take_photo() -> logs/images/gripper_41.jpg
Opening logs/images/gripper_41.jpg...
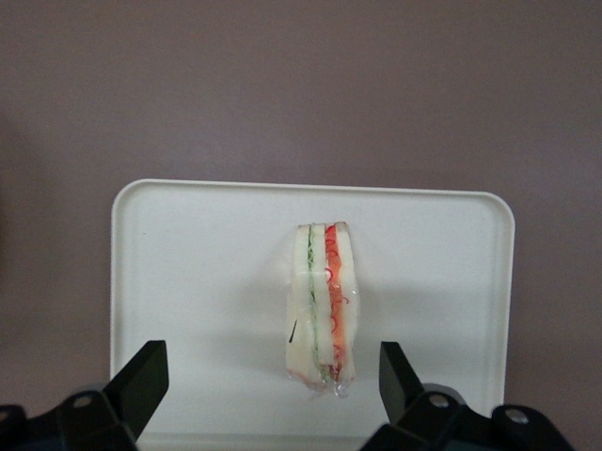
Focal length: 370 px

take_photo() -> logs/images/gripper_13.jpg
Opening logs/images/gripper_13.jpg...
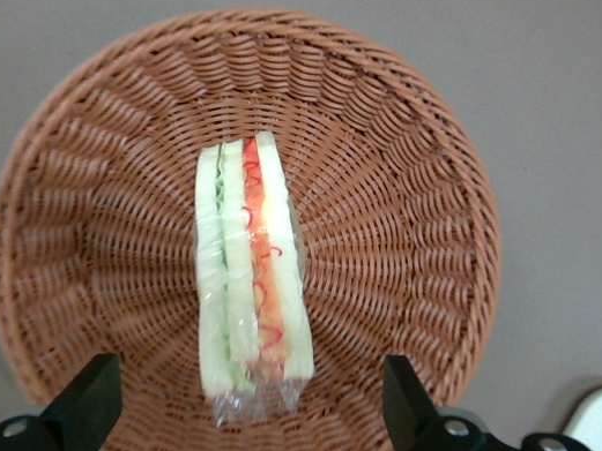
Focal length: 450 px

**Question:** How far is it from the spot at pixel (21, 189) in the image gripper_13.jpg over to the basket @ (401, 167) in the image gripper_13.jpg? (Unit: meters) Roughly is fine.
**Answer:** 0.23

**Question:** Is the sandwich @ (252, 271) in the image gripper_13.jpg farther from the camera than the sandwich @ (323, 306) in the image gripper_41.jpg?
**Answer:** No.

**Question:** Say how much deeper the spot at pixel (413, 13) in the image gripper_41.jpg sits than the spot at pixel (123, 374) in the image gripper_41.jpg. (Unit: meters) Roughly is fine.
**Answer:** 0.22

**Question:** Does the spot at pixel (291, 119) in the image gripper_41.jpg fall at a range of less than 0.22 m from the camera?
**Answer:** No.

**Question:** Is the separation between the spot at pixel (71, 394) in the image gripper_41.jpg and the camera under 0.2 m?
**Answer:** No.

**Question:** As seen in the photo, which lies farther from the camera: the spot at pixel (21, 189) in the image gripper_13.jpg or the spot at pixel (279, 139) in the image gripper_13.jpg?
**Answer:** spot at pixel (279, 139) in the image gripper_13.jpg

